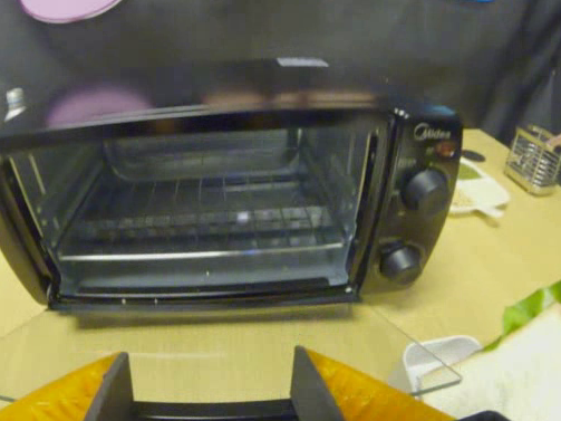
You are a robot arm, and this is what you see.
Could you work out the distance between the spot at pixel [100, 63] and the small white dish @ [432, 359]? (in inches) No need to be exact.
28 inches.
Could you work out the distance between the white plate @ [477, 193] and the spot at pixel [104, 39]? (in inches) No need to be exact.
28 inches.
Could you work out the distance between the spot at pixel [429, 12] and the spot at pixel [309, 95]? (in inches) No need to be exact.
24 inches.
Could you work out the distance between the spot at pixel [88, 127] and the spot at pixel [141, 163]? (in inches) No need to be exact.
9 inches.
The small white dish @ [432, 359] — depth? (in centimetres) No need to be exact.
23 centimetres.
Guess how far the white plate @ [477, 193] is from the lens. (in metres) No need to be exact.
0.49 metres.
